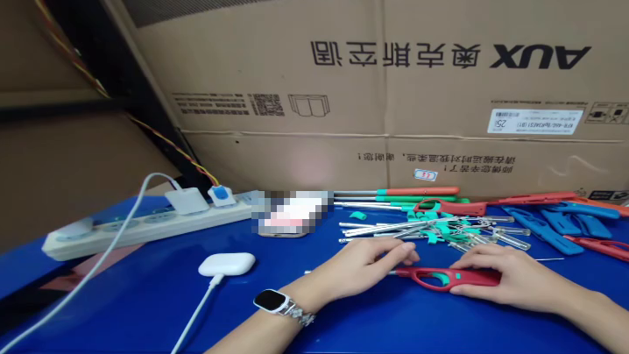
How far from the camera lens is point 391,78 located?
45.1cm

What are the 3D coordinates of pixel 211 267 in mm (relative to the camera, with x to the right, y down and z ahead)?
(-127, 153, 399)

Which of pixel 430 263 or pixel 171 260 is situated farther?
pixel 171 260

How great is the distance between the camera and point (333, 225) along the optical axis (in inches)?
19.05

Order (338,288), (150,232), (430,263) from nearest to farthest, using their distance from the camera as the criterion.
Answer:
1. (338,288)
2. (430,263)
3. (150,232)

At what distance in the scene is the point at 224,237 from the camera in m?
0.583

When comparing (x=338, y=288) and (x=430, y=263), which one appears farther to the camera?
(x=430, y=263)

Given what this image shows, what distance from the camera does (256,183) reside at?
0.640 m

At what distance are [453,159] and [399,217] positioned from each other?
173 millimetres

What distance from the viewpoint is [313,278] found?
27.8 cm

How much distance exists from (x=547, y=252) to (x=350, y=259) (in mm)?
299

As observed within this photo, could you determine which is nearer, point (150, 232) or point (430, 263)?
point (430, 263)

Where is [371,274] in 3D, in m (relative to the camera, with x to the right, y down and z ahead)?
(0.053, 0.130, 0.271)

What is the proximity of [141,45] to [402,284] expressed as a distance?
559mm

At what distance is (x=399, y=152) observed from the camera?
0.509m

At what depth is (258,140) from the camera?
0.578 m

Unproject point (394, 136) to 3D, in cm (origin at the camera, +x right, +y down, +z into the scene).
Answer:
(13.5, -9.4, 49.7)

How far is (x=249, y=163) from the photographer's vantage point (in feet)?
2.017

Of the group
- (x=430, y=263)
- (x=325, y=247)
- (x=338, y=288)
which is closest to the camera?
(x=338, y=288)

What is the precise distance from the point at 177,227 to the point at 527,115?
1.944ft

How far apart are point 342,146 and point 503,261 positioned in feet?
1.230

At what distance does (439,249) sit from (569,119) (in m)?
0.345

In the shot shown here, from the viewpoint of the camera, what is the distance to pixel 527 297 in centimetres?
21.1
